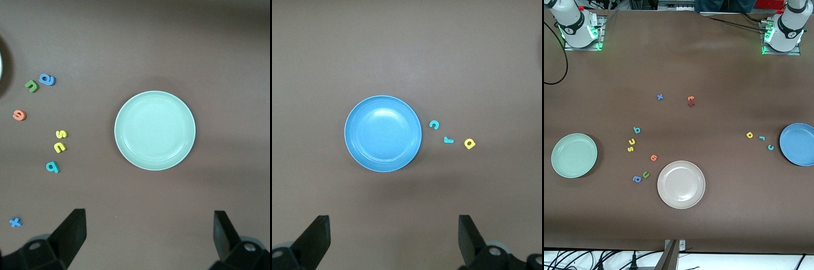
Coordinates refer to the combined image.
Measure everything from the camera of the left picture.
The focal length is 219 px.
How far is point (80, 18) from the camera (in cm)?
50.7
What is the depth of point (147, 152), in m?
0.56
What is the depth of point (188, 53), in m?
0.53
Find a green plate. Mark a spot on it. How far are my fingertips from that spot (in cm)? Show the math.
Where the fingertips would meet: pixel (151, 215), depth ≈ 16.4 cm
Green plate: pixel (155, 131), depth ≈ 55.5 cm
Forward = object depth − fingertip depth = 55.5 − 16.4 = 39.1 cm
Right of the fingertips ≈ -1.8 cm
Down from the fingertips ≈ -7.1 cm
Straight-line distance = √(forward² + right² + down²) = √(39.1² + (-1.8)² + (-7.1)²) = 39.8 cm
